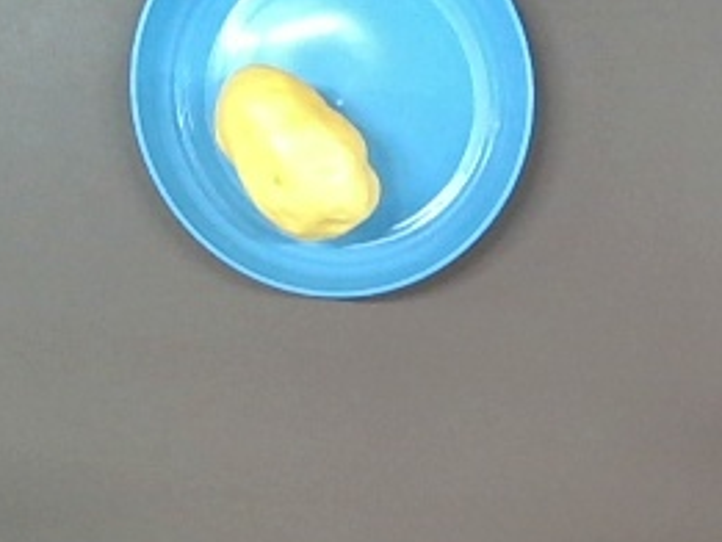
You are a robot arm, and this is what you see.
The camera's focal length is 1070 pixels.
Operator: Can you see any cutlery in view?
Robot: No, none.
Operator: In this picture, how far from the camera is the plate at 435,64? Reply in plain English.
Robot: I'd say 55.9 cm.
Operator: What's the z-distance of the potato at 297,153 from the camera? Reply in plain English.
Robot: I'd estimate 52.6 cm.
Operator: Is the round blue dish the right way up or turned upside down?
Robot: The blue dish is the right way up.
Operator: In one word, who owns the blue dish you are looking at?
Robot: Unknown
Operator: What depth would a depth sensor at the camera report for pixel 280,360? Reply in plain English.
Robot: Somewhere near 59.1 cm.
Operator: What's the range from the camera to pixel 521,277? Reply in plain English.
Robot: 56.9 cm from the camera.
